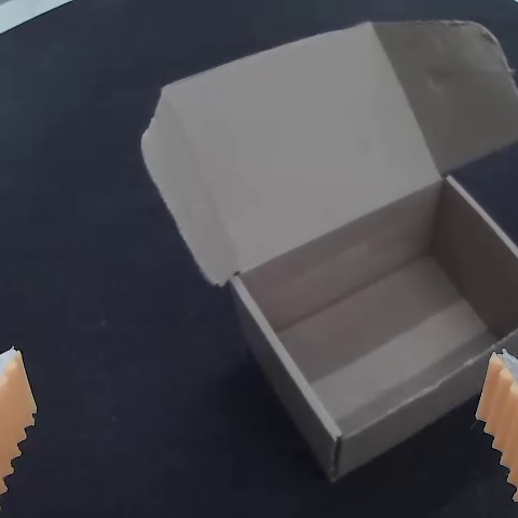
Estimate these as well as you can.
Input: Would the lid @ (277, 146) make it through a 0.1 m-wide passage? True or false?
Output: false
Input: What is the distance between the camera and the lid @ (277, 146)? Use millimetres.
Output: 372 mm
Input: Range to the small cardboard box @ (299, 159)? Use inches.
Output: 14.8 in
